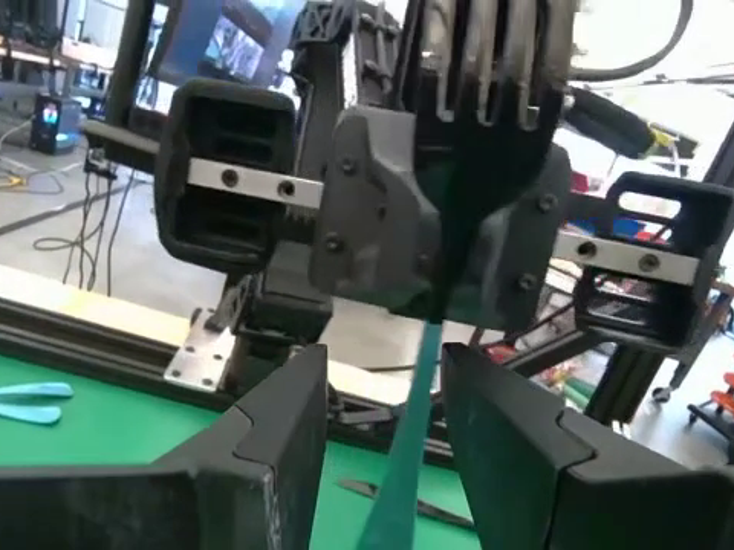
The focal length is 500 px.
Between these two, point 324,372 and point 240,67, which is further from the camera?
point 240,67

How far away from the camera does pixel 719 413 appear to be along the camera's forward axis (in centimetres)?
341.7

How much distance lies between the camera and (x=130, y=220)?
10.916 feet

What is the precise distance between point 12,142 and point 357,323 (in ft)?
10.113

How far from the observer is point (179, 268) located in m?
2.884

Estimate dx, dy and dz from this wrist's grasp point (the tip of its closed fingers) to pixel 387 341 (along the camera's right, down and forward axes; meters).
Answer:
(0.114, 0.376, 2.849)

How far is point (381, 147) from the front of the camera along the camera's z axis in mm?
145

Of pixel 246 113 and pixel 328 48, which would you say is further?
pixel 328 48

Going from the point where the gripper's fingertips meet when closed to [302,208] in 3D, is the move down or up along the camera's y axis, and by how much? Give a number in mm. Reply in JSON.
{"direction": "up", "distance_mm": 44}

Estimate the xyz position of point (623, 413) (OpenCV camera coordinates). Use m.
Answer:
(0.264, 0.143, 0.517)

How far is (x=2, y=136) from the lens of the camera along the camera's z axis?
352.6cm

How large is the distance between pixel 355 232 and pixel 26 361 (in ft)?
1.390

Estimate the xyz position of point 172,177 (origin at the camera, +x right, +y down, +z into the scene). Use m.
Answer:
(-0.066, -0.033, 0.165)

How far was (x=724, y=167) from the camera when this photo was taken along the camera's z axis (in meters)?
0.458

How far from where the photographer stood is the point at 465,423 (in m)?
0.097

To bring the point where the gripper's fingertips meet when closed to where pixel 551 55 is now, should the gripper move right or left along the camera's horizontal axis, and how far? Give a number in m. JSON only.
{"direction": "right", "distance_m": 0.039}

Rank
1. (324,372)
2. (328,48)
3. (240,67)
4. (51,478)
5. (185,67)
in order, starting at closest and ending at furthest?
1. (51,478)
2. (324,372)
3. (328,48)
4. (185,67)
5. (240,67)

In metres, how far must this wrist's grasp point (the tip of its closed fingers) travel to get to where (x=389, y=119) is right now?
0.076

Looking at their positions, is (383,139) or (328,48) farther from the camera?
(328,48)

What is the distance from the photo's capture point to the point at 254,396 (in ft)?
0.250

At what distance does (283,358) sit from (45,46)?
4269mm

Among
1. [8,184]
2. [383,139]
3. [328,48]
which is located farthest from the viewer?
[8,184]

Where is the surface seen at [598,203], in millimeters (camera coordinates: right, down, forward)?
(78, -24, 170)

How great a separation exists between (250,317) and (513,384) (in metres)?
0.389

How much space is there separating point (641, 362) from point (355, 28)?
41.6 centimetres

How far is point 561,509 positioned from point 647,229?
0.139 metres

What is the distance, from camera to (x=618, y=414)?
51.8cm
